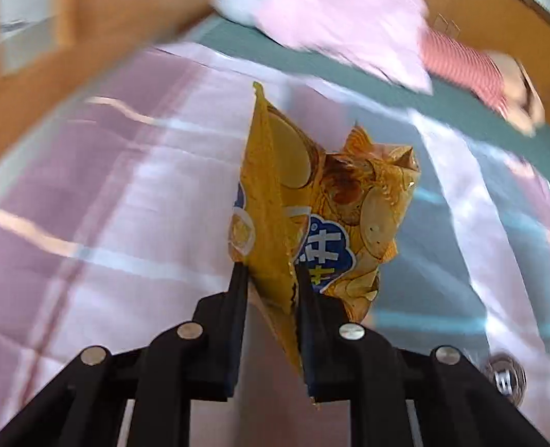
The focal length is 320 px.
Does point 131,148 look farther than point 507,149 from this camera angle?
No

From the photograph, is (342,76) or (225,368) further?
(342,76)

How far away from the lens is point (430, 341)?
270 mm

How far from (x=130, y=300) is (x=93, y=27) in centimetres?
34.9

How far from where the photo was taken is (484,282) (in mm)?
337

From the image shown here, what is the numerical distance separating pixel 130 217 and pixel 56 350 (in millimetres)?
141

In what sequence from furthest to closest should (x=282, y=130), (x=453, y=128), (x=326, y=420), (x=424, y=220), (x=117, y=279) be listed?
(x=453, y=128) → (x=424, y=220) → (x=117, y=279) → (x=326, y=420) → (x=282, y=130)

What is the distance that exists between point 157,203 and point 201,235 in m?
0.06

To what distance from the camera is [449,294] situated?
0.31 metres

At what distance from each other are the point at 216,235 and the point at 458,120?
0.68 m

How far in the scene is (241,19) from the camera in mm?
685

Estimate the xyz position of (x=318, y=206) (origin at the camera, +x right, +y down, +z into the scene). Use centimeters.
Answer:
(1.7, -0.7, 12.3)

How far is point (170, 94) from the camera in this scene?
41.7 centimetres

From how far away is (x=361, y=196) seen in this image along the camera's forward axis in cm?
12.4

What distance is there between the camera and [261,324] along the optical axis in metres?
0.25

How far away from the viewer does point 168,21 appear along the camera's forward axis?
51.7 cm

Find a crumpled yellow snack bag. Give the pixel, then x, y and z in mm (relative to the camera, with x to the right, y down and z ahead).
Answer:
[323, 192], at (19, -12, 123)

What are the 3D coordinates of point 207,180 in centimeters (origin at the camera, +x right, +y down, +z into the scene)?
(-7.2, -4.6, 33.0)
